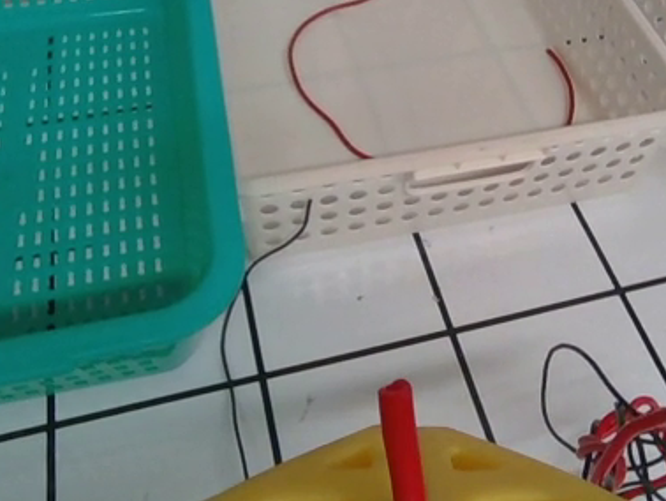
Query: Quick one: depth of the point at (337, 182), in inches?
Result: Roughly 12.7 in.
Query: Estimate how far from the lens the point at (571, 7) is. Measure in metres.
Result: It's roughly 0.449 m from the lens.
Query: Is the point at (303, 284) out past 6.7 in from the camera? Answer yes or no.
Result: Yes
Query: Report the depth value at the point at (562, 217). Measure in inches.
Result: 15.9 in.
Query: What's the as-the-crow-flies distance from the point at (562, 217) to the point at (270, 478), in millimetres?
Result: 358 mm or so.
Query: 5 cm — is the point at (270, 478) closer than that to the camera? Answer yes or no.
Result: No
